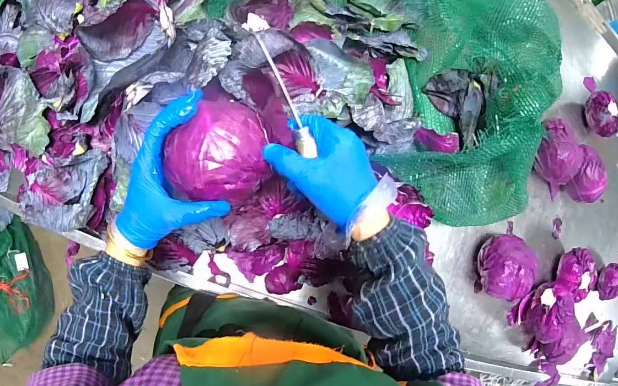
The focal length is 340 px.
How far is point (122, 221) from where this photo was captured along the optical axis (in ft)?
1.000

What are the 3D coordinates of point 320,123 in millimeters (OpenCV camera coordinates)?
(12, -64, 314)

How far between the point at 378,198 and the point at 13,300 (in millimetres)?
1435

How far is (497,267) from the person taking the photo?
19.53 inches

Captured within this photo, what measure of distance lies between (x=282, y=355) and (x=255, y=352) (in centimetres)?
2.1

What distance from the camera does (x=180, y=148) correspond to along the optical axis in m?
0.290

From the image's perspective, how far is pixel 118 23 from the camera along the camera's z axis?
42.4cm

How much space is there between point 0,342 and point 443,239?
1.568 metres

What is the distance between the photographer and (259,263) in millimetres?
512

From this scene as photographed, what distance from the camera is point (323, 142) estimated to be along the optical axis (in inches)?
11.93

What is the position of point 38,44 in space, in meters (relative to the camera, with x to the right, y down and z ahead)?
(-0.453, -0.286, 0.415)

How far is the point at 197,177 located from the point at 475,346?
0.624 meters

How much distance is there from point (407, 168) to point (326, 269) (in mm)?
196

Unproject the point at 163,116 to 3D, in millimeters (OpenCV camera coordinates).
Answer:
(-131, -74, 286)

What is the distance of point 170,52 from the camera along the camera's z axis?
1.552 ft

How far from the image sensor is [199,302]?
0.428 metres

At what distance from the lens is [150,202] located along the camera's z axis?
11.78 inches

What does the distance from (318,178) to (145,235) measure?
17.8 cm
